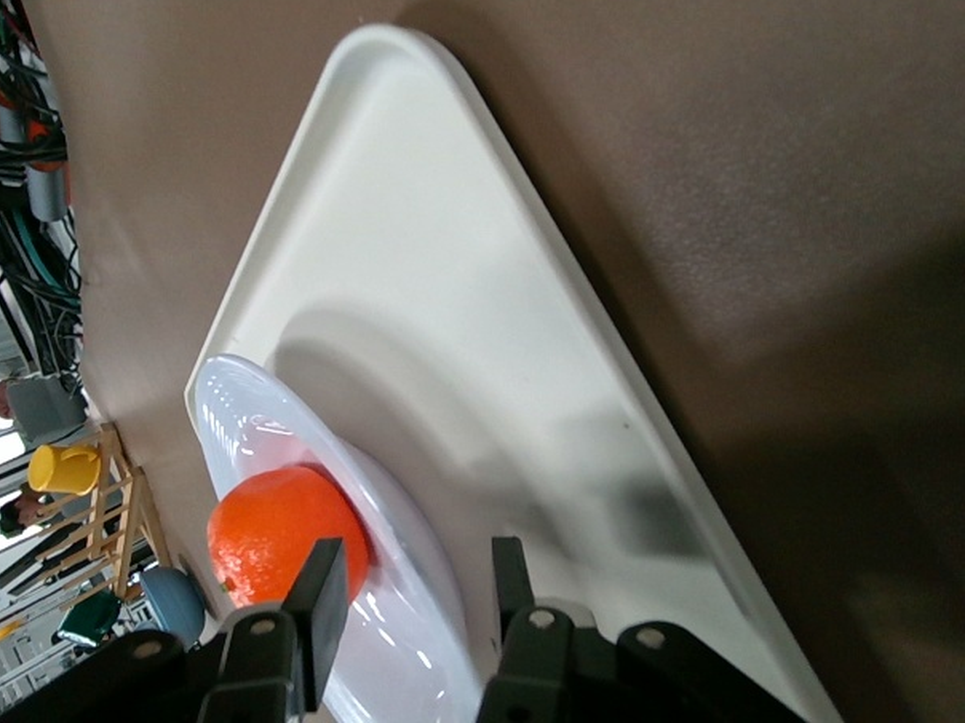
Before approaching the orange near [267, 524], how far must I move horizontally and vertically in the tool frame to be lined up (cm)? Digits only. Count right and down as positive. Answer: [-6.8, 2.7]
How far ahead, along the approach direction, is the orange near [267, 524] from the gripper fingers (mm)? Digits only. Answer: 92
